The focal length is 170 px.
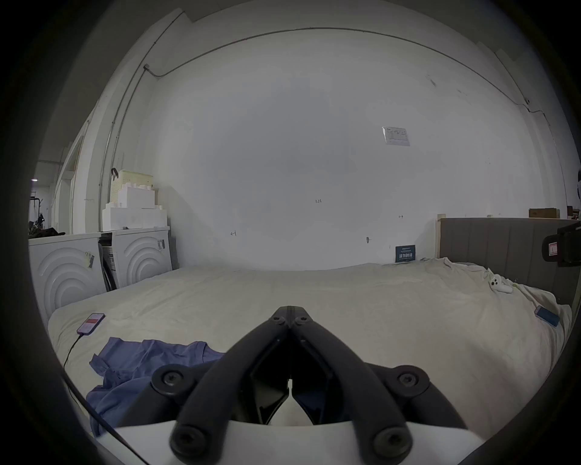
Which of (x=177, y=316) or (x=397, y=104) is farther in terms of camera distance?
(x=397, y=104)

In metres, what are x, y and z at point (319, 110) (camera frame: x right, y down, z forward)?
(0.218, -0.948, 1.101)

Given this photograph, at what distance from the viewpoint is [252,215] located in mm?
1222

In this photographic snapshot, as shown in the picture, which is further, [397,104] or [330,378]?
[397,104]

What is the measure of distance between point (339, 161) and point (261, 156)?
1.861 feet

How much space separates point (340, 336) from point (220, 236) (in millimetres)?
1133

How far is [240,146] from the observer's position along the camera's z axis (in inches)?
47.24

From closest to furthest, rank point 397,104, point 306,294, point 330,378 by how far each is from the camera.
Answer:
point 330,378 → point 306,294 → point 397,104

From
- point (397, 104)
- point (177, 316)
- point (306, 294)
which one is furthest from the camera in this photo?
point (397, 104)

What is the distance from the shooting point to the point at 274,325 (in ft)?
0.278

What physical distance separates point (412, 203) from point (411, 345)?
109.3 centimetres

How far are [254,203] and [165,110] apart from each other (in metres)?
1.699

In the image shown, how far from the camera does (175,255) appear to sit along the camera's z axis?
4.423 feet

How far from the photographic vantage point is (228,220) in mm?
1250

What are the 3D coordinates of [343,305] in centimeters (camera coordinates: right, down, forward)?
(18.9, 26.4, 57.3)

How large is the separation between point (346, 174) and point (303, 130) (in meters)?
0.462

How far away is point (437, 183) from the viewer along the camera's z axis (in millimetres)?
1014

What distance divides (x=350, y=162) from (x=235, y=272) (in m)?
1.095

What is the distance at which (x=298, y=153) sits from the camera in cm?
114.9

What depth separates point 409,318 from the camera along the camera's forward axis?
1.339 feet

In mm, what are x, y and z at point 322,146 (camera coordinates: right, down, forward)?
(227, -624, 1123)

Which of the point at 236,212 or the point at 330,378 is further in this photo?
the point at 236,212

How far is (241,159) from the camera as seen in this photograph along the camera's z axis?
1.205 meters
